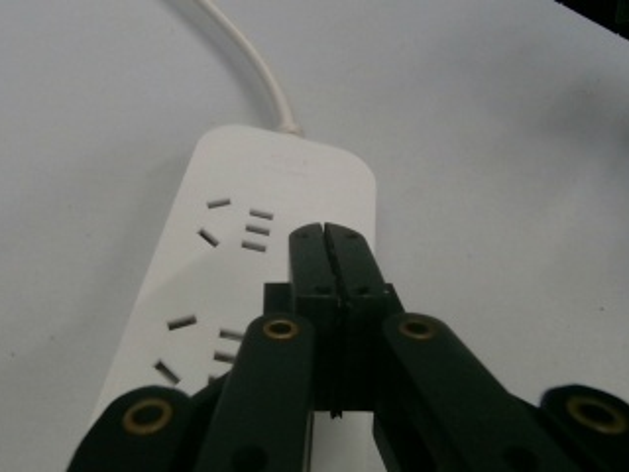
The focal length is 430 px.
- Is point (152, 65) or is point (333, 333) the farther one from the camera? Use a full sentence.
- Of point (152, 65) and point (333, 333), the camera is farther from point (152, 65).
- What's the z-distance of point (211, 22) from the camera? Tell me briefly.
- Point (211, 22) sits 24.3 centimetres from the camera.
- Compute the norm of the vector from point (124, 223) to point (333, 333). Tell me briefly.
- Going straight from point (124, 223) to point (333, 333) covers 11.1 centimetres.
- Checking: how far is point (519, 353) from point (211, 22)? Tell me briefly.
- Point (519, 353) and point (211, 22) are 23.0 centimetres apart.
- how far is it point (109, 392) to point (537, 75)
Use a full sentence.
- The segment joining point (109, 392) and point (537, 75) has a length of 31.0 centimetres.
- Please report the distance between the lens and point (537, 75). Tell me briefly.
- The camera sees point (537, 75) at a depth of 29.0 centimetres.
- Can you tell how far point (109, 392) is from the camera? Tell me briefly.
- The photo places point (109, 392) at a depth of 8.5 centimetres.
